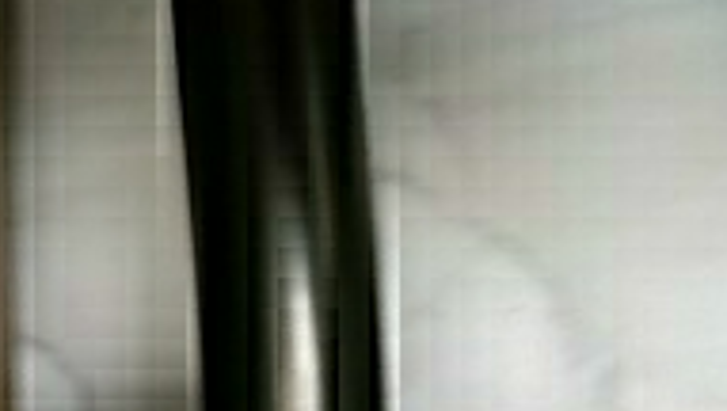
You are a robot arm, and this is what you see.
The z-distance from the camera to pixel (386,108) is 0.21 metres.
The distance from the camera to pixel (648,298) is 0.21 metres.
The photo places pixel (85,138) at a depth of 0.21 metres.
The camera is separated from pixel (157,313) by 0.21 metres.
